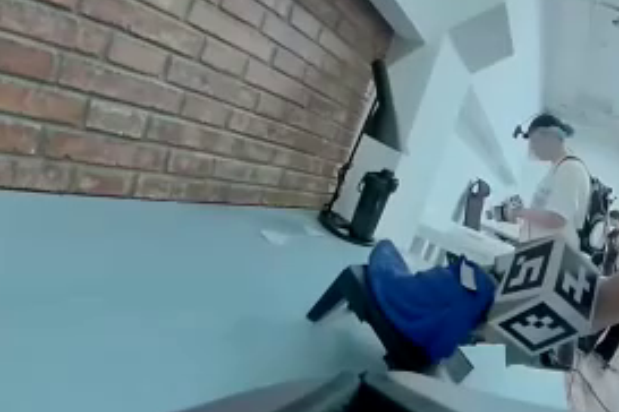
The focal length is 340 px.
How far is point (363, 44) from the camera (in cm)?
103.9
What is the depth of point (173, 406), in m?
0.233
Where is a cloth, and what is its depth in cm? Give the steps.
Position in the image: (436, 311)
Opposite edges: (392, 324), (454, 258)
Span in the image = √((454 − 392)² + (324 − 258)²) = 91 px
Actual span ≈ 10.4 cm
Distance = focal length × actual span / span in the image = 340 × 10.4 / 91 = 38.9 cm
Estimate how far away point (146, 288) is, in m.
0.369
